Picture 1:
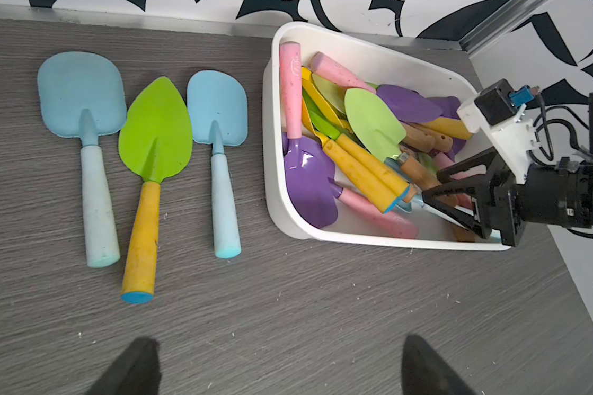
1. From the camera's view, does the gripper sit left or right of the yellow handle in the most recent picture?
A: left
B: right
B
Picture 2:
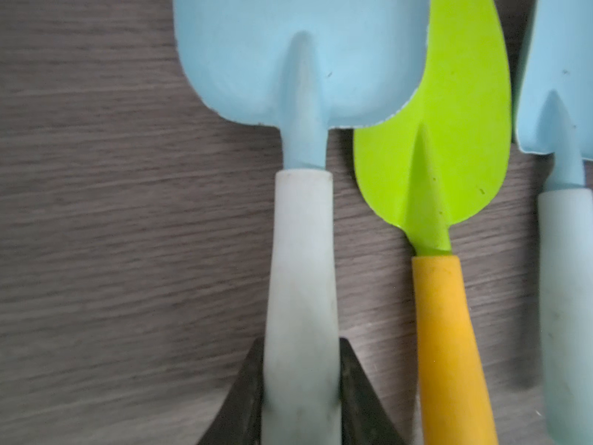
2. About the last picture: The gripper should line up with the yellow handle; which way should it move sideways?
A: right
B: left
A
